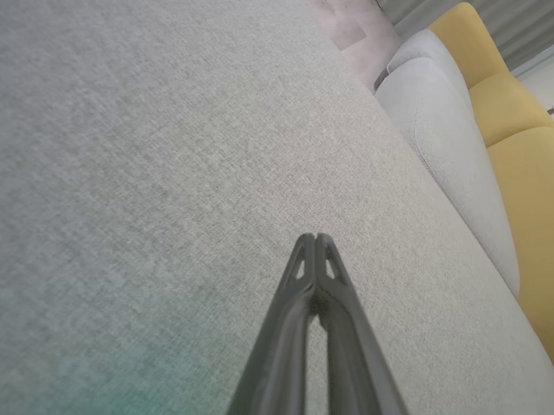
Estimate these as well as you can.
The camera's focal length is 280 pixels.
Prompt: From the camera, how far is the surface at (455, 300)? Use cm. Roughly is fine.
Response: about 23 centimetres

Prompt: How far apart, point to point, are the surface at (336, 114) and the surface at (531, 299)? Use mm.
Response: about 822 millimetres

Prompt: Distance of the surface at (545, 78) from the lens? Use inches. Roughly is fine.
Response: about 81 inches

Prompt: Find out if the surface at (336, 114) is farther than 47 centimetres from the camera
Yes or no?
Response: no

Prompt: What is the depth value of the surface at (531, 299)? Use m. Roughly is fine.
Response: about 0.65 metres

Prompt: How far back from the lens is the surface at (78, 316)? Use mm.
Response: about 91 millimetres

